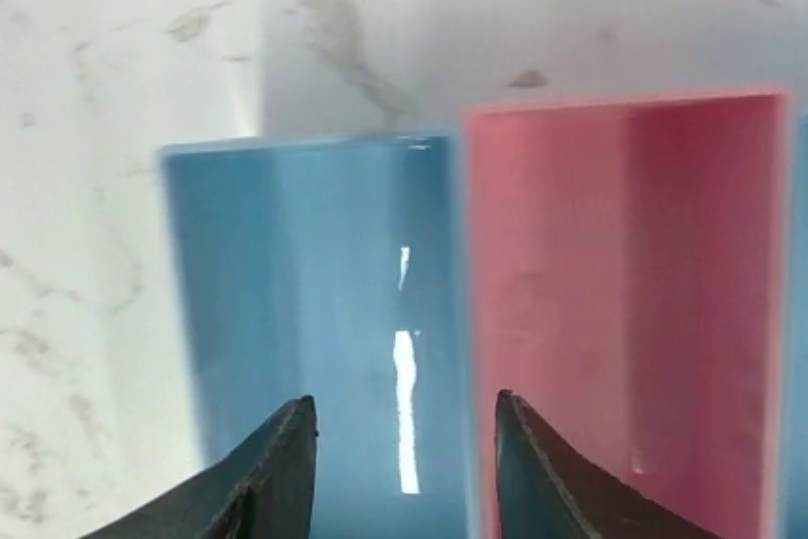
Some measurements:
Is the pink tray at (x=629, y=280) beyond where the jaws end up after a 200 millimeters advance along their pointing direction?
No
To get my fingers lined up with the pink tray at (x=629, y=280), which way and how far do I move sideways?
74 millimeters right
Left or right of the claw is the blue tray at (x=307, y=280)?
Left
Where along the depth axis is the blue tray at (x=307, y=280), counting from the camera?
257 millimeters
